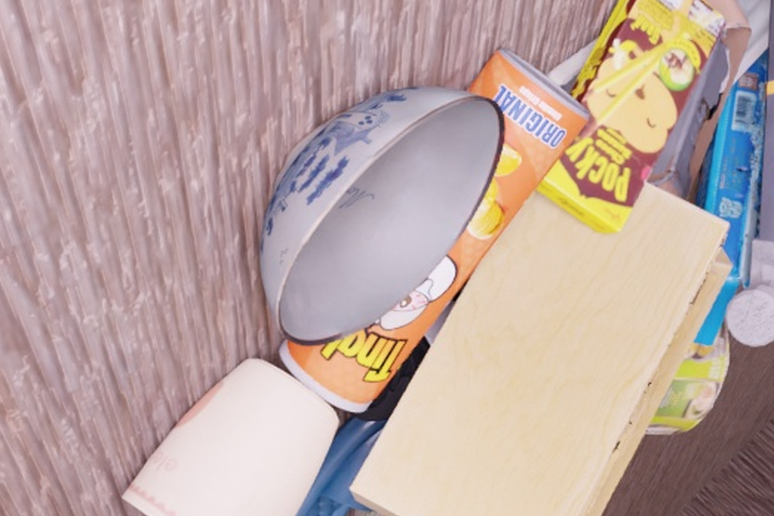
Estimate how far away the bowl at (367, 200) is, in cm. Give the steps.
Edges: (275, 318), (492, 102)
Real span parallel to the image plane ≈ 14.9 cm
Span in pixels = √((492 - 275)² + (318 - 102)²) = 306 px
Focal length ≈ 1360 px
Depth = focal length × real span / span in pixels = 1360 × 14.9 / 306 = 66.2 cm
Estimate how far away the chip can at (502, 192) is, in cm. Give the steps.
Edges: (549, 79), (313, 391)
Real span parallel to the image plane ≈ 21.8 cm
Span in pixels = √((549 - 313)² + (391 - 79)²) = 391 px
Depth = focal length × real span / span in pixels = 1360 × 21.8 / 391 = 75.8 cm
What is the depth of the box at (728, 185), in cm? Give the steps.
Edges: (737, 80), (713, 343)
Real span parallel to the image plane ≈ 18.7 cm
Span in pixels = √((737 - 713)² + (343 - 80)²) = 264 px
Depth = focal length × real span / span in pixels = 1360 × 18.7 / 264 = 96.3 cm
